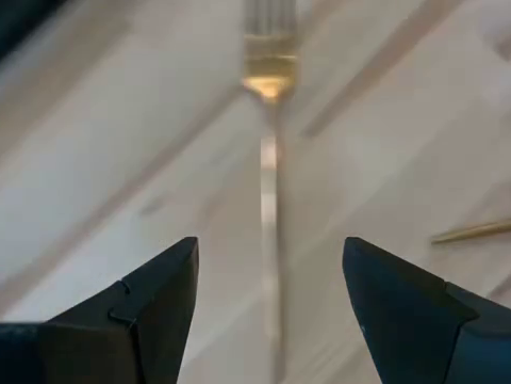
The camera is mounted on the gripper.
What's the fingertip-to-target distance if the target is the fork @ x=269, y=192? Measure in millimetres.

89 millimetres in a straight line.

